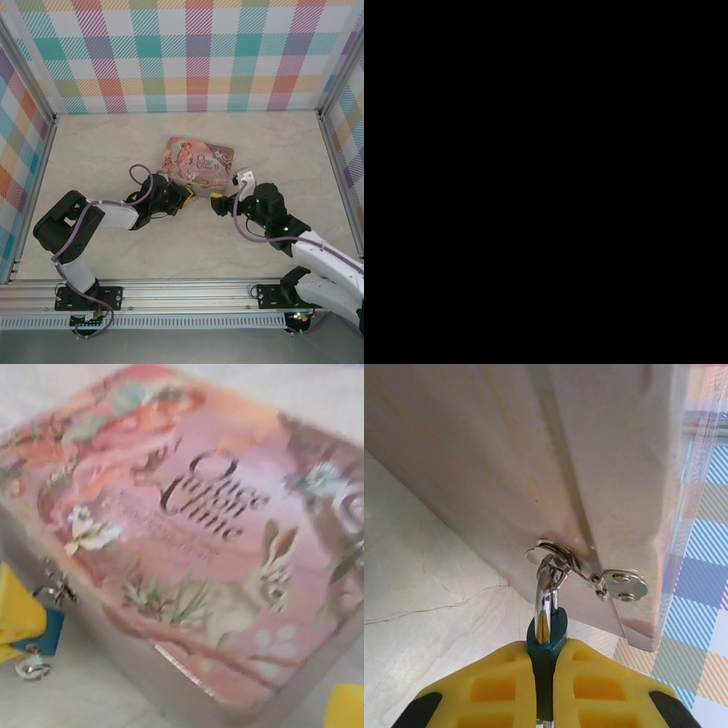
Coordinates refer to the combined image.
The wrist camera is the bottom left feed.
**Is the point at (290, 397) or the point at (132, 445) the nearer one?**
point at (132, 445)

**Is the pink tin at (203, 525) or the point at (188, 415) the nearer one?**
pink tin at (203, 525)

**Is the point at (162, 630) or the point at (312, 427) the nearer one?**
point at (162, 630)

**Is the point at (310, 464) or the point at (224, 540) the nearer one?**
point at (224, 540)

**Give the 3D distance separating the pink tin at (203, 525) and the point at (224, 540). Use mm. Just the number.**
15

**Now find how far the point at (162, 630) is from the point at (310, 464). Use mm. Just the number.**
136

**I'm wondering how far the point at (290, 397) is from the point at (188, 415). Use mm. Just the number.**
202

